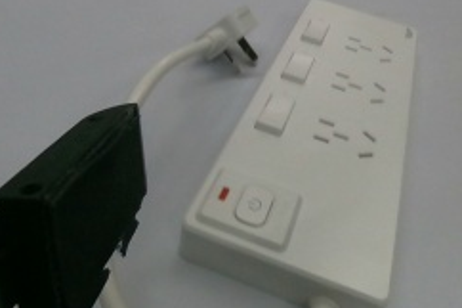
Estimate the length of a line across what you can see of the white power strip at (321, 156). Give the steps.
Actual size ~ 8.6 cm
Edge pixels: (243, 113), (400, 200)
Size in pixels = sqrt((400 - 243)**2 + (200 - 113)**2) = 179 px
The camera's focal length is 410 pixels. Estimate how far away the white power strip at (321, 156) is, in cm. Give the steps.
Depth = focal length * actual size / size in pixels = 410 * 8.6 / 179 = 19.7 cm
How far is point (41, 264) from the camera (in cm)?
6.2
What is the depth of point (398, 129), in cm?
22.4
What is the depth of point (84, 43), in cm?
27.0
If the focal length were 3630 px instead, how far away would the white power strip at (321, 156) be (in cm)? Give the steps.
Depth = focal length * actual size / size in pixels = 3630 * 8.6 / 179 = 174.4 cm
